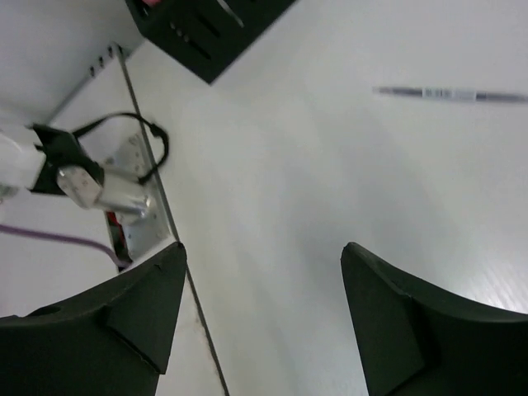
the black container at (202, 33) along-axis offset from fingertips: 35.3 centimeters.
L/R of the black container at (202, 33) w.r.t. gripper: Left.
